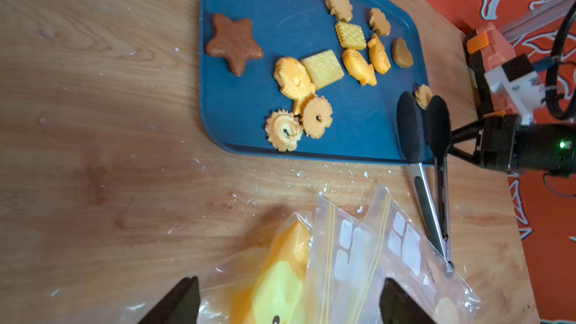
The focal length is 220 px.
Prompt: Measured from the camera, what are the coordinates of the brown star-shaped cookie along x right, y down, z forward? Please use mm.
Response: (-51, -99, 195)

